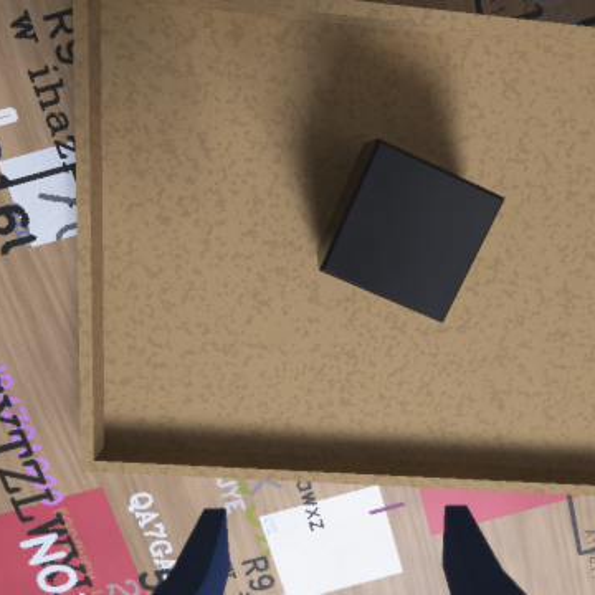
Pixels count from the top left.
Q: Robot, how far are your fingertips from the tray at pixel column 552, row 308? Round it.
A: The gap from the gripper tips to the tray is around 11cm.
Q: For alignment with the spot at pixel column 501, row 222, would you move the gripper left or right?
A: Horizontally, the spot at pixel column 501, row 222 is offset from the gripper to the right.
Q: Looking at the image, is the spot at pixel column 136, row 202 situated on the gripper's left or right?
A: From the hand's current position, the spot at pixel column 136, row 202 is to the left.
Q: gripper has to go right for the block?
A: Yes
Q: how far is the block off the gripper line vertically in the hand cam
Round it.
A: In the eye-in-hand camera, the up/down gap between the gripper's aim and the block is 6cm up.
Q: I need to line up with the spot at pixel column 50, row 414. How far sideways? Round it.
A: The left-right offset of the spot at pixel column 50, row 414 with respect to the end effector is 9cm left.
